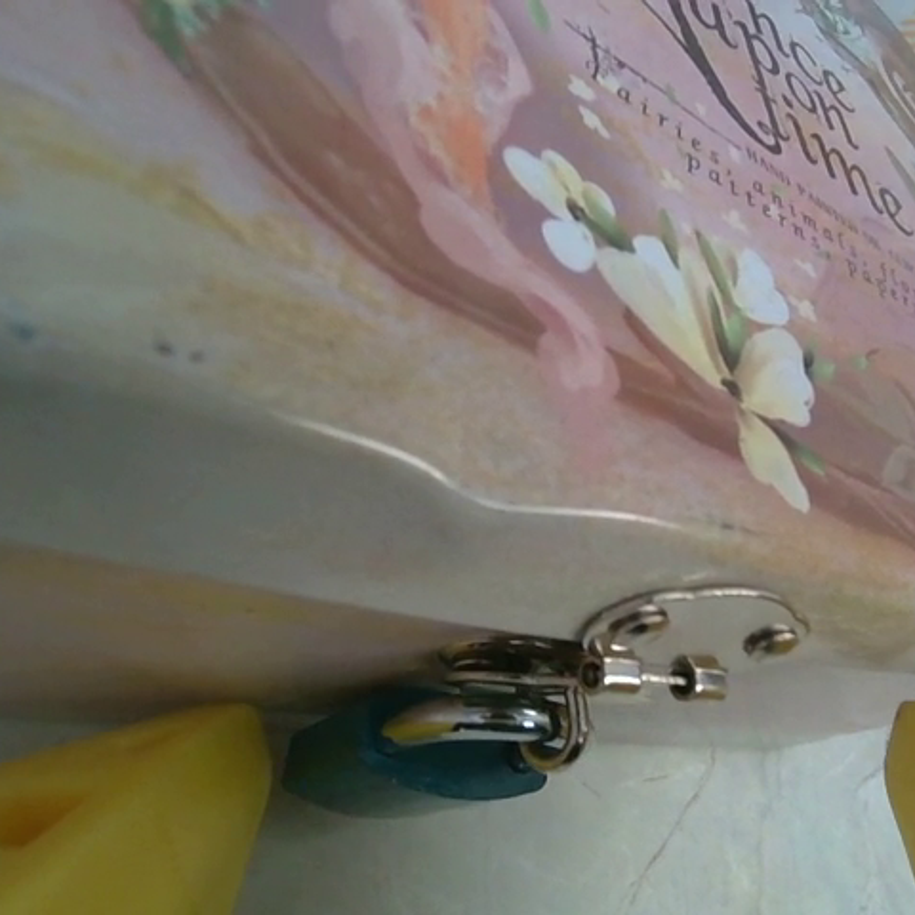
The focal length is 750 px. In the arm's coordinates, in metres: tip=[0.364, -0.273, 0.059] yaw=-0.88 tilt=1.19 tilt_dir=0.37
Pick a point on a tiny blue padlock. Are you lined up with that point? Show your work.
Tiny blue padlock: at (410, 763)
Spot straight below the gripper: (576, 743)
Gap right in the image ≈ -0.019 m
Gap up in the image ≈ -0.005 m
Image right, in the arm's axes = (cos(yaw), sin(yaw)) = (cos(-0.88), sin(-0.88)) = (0.637, -0.771)
Image up, in the arm's axes = (-sin(yaw), cos(yaw)) = (0.771, 0.637)
Move = gap right × image right + gap up × image up = -0.019 × (0.637, -0.771) + (-0.005) × (0.771, 0.637) = (-0.016, 0.011) m
Target = tip + move = (0.364, -0.273) + (-0.016, 0.011) = (0.348, -0.262) m
Length of the move = √((-0.016)² + 0.011²) = 0.019 m
Lined up (within 0.02 m)? 0.019 < 0.02, so yes
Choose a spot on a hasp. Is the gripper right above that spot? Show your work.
Hasp: at (696, 620)
Spot straight below the gripper: (576, 743)
Gap right in the image ≈ -0.016 m, after correcting for the viewing angle (in raw pixels, the point is right of the landing spot)
Gap up in the image ≈ 0.000 m
Image right, in the arm's axes = (cos(yaw), sin(yaw)) = (cos(-0.88), sin(-0.88)) = (0.637, -0.771)
Image up, in the arm's axes = (-sin(yaw), cos(yaw)) = (0.771, 0.637)
Move = gap right × image right + gap up × image up = -0.016 × (0.637, -0.771) + 0.000 × (0.771, 0.637) = (-0.010, 0.012) m
Target = tip + move = (0.364, -0.273) + (-0.010, 0.012) = (0.354, -0.261) m
Length of the move = √((-0.010)² + 0.012²) = 0.016 m
Lined up (within 0.02 m)? 0.016 < 0.02, so yes
